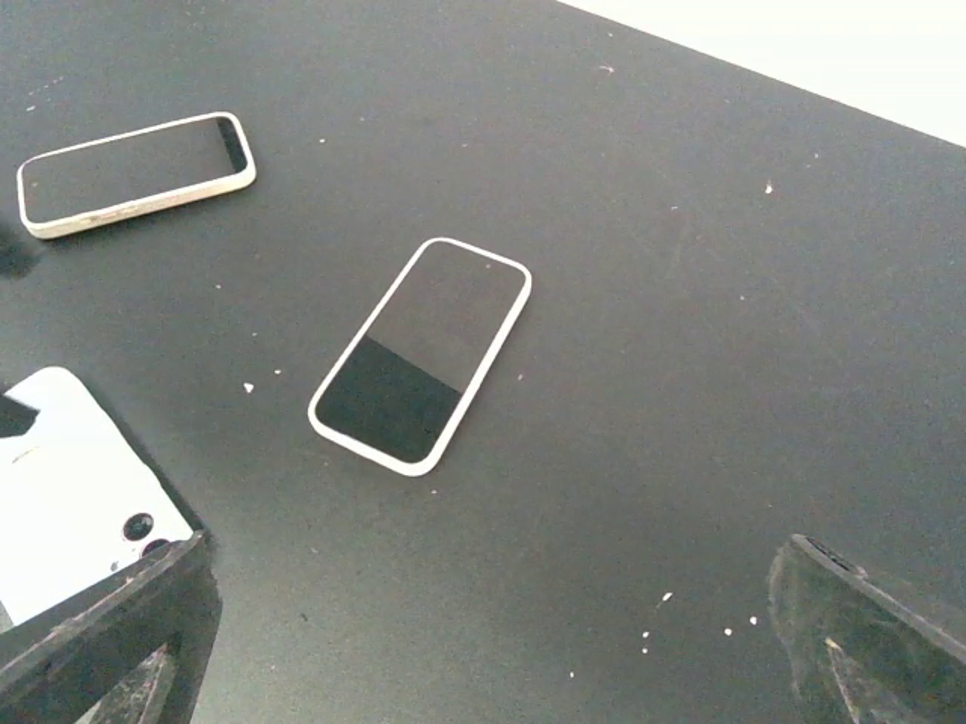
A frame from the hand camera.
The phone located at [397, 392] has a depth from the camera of 32.1 cm.
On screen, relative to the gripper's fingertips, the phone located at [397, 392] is higher.
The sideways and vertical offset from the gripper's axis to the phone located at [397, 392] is 5.0 cm left and 8.3 cm down.
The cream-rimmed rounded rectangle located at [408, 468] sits 29.9 cm from the camera.
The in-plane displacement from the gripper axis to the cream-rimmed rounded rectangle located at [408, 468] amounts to 4.1 cm left and 10.7 cm down.
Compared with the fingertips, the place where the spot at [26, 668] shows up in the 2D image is lower.
